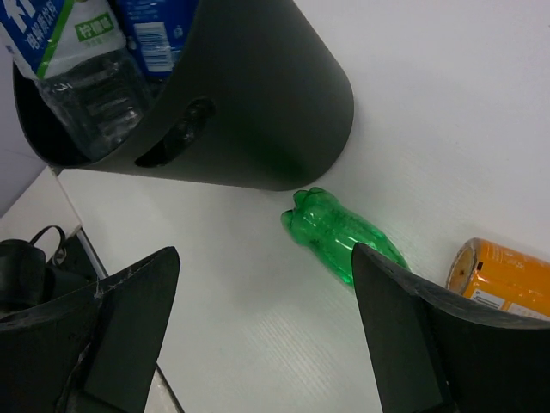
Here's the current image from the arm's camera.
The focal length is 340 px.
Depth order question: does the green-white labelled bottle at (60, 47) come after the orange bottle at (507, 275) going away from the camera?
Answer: No.
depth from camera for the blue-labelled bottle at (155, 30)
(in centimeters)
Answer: About 22.0 cm.
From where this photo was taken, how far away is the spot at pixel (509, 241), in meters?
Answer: About 0.303 m.
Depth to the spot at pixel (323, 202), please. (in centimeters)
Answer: About 33.2 cm.
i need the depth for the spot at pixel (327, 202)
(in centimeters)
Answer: About 33.2 cm.
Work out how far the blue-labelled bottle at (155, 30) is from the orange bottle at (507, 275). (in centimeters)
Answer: About 29.3 cm.
